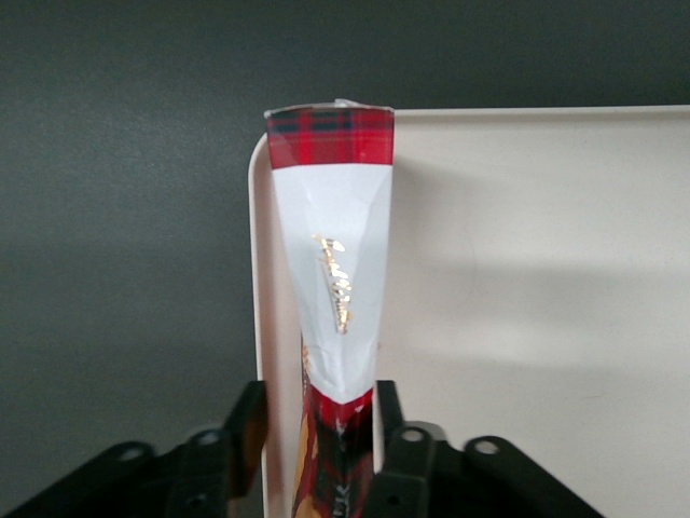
lateral gap to the red cookie box seen at (329,280):
Right by 0.6 cm
vertical aim offset for the red cookie box seen at (329,280), gripper frame:
Up by 5.3 cm
the red cookie box seen at (329,280) z-depth:
13.0 cm
